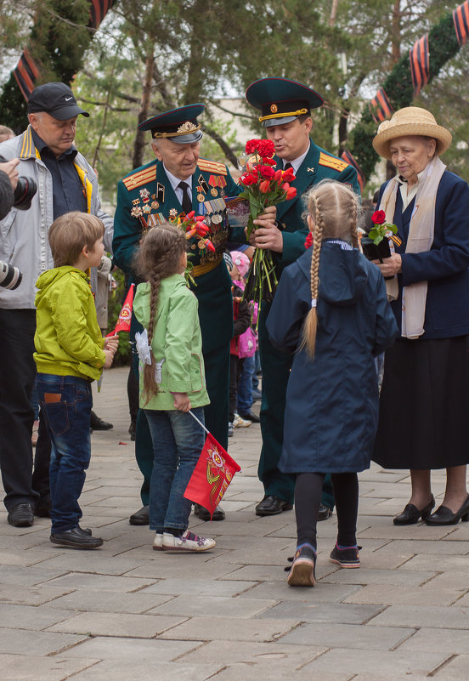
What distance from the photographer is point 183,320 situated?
24.9 ft

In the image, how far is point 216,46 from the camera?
2254cm

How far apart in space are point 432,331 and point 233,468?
124cm

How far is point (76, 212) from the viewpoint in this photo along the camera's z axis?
8040mm

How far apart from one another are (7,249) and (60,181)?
0.57 metres

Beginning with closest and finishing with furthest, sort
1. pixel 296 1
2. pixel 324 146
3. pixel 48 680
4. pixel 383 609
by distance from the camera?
1. pixel 48 680
2. pixel 383 609
3. pixel 296 1
4. pixel 324 146

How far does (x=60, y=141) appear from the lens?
8.96 m

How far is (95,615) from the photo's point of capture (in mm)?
6105

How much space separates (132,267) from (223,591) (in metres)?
2.41

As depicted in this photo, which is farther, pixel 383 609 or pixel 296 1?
pixel 296 1

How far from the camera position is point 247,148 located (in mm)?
8166

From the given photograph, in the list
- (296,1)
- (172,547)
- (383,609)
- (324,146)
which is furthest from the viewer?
(324,146)

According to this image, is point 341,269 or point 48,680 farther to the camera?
point 341,269

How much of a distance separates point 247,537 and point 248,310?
21.1ft

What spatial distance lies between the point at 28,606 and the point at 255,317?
9.75 metres

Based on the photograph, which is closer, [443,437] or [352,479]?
[352,479]

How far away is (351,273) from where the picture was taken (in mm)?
6823

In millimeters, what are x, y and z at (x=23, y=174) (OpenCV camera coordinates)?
(-1116, -876, 8768)

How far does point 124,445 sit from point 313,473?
629 centimetres

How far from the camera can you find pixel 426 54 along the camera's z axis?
30580 millimetres

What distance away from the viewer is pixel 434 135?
8335 mm

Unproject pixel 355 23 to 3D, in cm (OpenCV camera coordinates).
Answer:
(272, -713, 3733)

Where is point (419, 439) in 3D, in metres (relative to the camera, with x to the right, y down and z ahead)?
(0.93, 0.50, 8.34)
